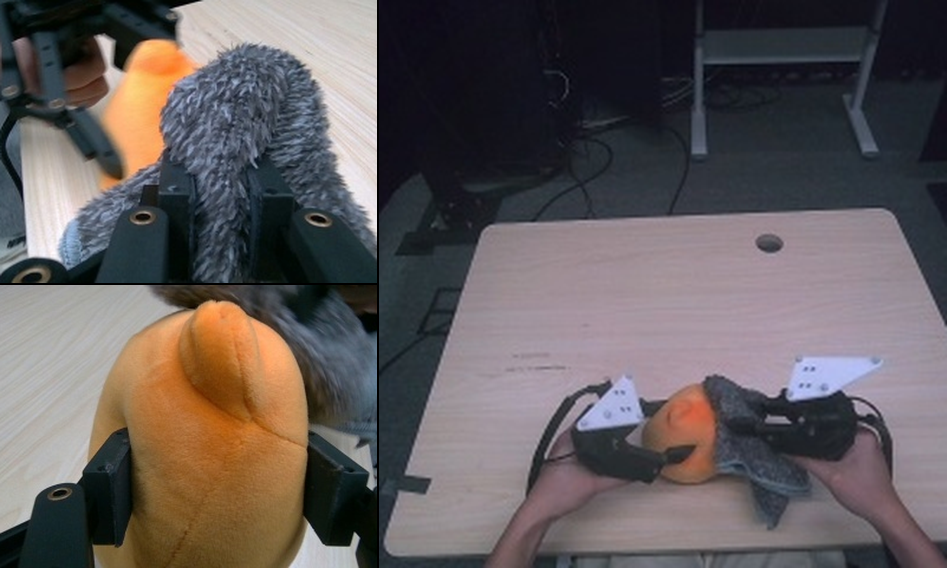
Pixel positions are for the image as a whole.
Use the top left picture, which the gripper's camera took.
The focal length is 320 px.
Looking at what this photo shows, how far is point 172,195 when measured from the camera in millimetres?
72

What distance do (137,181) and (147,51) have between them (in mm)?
96

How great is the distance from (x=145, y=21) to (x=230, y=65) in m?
0.12

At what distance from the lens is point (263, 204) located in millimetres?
71

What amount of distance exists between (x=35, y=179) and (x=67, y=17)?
15.5 cm

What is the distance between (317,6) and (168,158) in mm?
485

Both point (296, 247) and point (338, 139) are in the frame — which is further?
point (338, 139)

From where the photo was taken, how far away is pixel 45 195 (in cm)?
26.0

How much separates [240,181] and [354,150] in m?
0.23

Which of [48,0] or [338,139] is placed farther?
[338,139]

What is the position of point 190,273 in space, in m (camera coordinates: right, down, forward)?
(0.000, 0.032, 0.075)

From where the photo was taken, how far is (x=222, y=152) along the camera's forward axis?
8.2cm

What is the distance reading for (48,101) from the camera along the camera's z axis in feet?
0.50

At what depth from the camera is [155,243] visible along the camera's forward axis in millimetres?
60

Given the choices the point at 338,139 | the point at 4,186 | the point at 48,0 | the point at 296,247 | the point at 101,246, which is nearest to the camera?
the point at 296,247

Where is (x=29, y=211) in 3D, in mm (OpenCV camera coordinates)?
(-129, 57, 249)

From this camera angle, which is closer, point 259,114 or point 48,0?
point 259,114

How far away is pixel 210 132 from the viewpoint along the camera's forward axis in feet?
0.28

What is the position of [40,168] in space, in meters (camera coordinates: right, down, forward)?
(-0.135, 0.025, 0.283)

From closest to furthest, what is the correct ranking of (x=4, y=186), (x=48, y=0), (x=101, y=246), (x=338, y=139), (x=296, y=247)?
(x=296, y=247) → (x=101, y=246) → (x=48, y=0) → (x=338, y=139) → (x=4, y=186)

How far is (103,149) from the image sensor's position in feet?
0.49

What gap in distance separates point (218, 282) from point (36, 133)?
0.30 metres

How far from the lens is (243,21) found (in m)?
0.46
